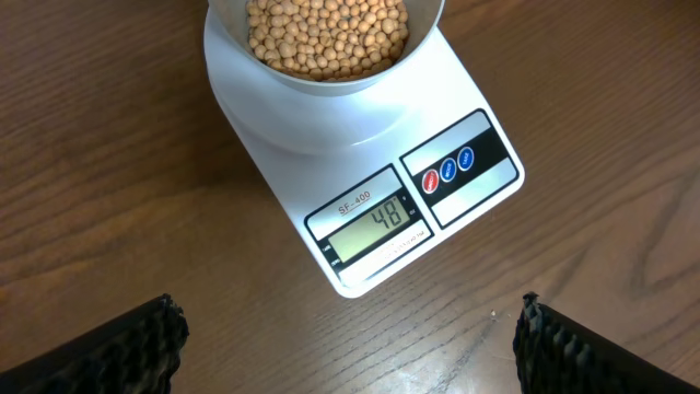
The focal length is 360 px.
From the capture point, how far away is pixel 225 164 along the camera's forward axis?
0.790 ft

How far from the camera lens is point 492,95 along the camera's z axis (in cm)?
26.1

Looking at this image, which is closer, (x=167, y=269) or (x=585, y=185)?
(x=167, y=269)

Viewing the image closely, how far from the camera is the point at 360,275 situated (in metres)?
0.224

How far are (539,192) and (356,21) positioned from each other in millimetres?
173

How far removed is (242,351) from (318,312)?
5.5 cm

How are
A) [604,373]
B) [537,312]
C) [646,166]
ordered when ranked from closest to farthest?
1. [604,373]
2. [537,312]
3. [646,166]

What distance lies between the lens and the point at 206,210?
0.236 meters

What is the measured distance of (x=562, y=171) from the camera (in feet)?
0.850

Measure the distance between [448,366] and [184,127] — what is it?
0.241 metres

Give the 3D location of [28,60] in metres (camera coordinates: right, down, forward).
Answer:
(-0.219, -0.093, 0.238)

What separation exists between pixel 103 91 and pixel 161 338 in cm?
22.2

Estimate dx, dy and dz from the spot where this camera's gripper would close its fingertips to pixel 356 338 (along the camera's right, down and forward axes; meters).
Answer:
(0.003, 0.060, 0.140)

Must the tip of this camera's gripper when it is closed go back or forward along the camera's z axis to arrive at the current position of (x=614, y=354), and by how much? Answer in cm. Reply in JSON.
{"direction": "back", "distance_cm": 2.8}

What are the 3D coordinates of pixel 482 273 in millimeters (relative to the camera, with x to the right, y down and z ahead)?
(90, 52, 247)

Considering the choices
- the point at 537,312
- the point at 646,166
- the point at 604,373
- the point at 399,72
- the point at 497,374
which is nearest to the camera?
the point at 604,373

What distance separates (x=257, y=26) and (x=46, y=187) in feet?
0.573

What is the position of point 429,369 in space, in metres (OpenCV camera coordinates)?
(0.051, 0.115, 0.236)

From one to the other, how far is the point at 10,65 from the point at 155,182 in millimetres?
126

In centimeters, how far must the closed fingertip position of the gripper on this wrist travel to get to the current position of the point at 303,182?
13.6

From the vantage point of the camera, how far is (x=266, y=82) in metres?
0.205

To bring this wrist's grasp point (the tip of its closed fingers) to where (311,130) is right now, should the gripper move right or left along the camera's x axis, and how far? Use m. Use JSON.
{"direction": "left", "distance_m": 0.024}

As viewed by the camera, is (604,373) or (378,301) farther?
(378,301)

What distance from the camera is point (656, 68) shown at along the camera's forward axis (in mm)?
275

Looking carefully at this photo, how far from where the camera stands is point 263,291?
0.234 metres

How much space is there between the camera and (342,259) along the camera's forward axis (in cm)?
22.3

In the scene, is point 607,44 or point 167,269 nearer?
point 167,269
